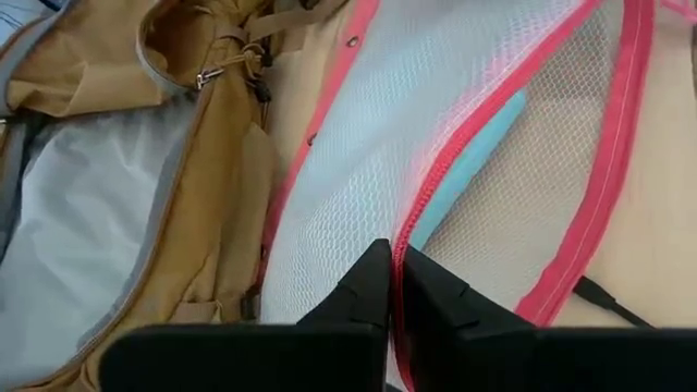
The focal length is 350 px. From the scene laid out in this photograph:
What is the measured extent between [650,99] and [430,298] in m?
0.24

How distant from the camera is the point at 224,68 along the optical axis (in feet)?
0.98

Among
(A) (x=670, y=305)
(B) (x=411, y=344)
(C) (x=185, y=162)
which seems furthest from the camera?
(C) (x=185, y=162)

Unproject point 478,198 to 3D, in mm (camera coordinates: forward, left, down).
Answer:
(237, -86, 0)

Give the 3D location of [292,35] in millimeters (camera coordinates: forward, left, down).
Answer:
(385, 65, -180)

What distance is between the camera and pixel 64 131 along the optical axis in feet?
1.16

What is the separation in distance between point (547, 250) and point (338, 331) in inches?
8.37

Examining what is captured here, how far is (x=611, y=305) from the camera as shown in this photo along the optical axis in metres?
0.19

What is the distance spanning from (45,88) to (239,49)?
18.9 cm

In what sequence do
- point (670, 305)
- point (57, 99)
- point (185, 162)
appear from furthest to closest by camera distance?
point (57, 99), point (185, 162), point (670, 305)

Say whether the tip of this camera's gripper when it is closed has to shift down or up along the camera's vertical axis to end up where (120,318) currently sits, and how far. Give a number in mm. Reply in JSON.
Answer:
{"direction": "down", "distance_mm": 61}

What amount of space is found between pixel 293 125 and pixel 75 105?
0.655ft

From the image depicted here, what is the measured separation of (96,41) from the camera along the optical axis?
14.22 inches

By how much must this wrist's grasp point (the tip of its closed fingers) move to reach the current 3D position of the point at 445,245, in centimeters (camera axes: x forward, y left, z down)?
(11.9, -5.1, 1.1)

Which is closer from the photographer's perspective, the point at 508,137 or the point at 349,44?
the point at 508,137

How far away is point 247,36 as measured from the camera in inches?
13.18

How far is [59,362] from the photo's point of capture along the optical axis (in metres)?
0.25

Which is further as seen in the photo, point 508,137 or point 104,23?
point 104,23

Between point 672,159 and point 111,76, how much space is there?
416mm

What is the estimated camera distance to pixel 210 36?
32.1cm

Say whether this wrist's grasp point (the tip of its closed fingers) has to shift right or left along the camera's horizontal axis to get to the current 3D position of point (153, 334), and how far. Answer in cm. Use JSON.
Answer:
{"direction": "left", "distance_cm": 2.9}

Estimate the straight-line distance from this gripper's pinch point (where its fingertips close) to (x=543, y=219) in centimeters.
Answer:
15.4

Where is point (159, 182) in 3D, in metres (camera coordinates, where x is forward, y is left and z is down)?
(0.242, 0.133, -0.012)

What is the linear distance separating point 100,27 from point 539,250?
467mm

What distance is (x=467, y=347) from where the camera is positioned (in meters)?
0.05

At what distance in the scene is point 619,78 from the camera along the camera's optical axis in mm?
227

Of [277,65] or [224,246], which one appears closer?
[224,246]
